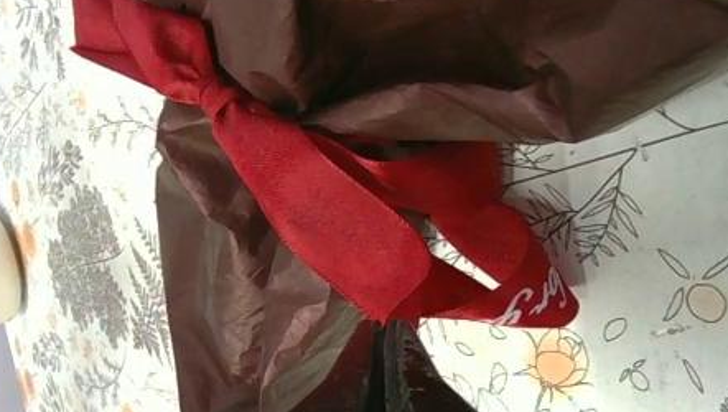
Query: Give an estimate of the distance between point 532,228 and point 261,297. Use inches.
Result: 3.5 inches.
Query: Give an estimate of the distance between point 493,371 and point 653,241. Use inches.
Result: 2.7 inches.
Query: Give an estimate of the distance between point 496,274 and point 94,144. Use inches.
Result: 12.4 inches.
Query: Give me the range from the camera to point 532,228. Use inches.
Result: 7.5 inches.
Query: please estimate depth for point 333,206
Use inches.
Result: 6.6 inches.
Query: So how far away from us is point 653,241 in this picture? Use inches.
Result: 6.5 inches.
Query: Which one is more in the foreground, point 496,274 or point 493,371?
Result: Point 496,274.
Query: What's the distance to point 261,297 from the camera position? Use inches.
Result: 8.9 inches.
